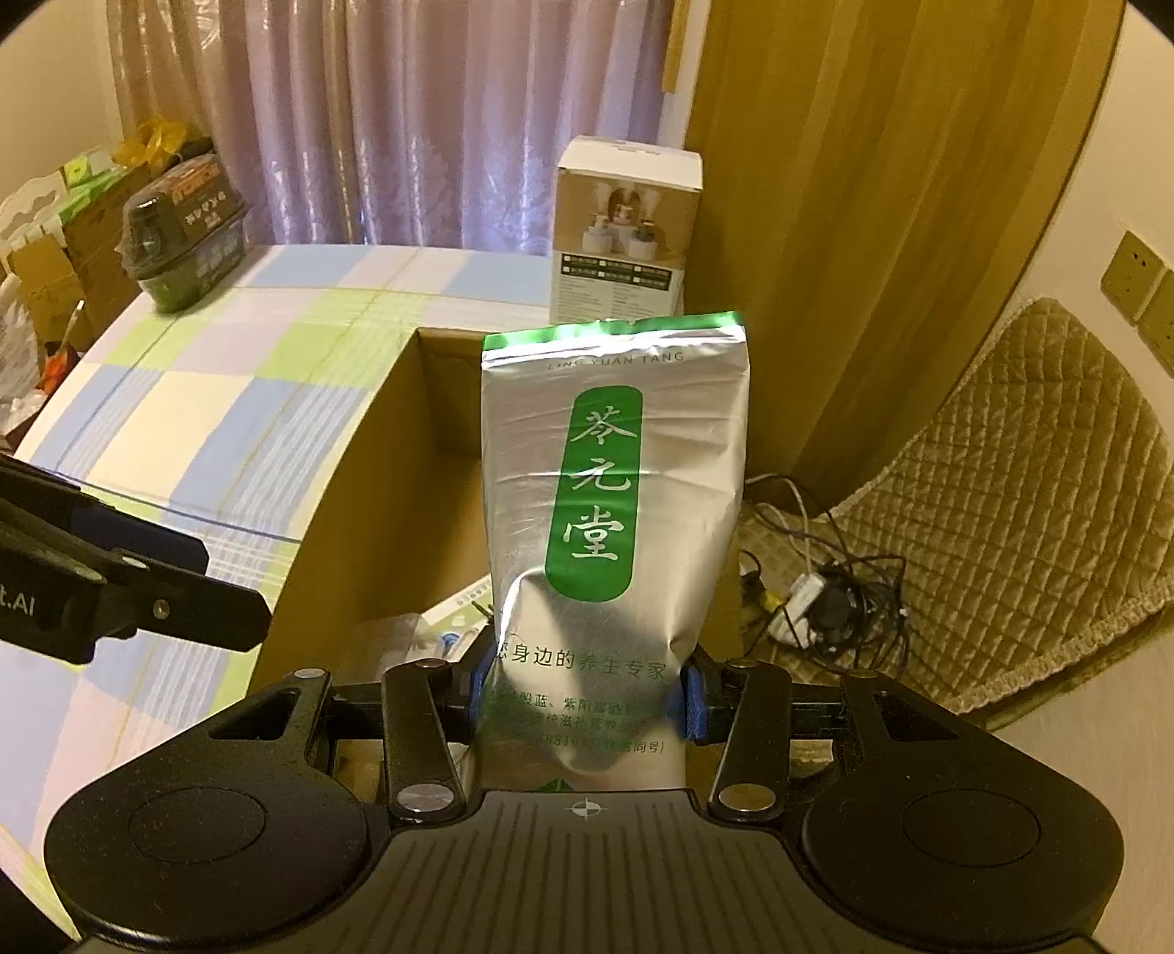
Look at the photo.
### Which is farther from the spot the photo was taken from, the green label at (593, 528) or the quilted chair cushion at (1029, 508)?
the quilted chair cushion

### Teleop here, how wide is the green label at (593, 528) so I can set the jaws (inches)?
0.7 in

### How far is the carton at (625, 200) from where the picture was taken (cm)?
43.0 cm

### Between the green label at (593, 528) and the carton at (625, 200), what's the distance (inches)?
16.6 in

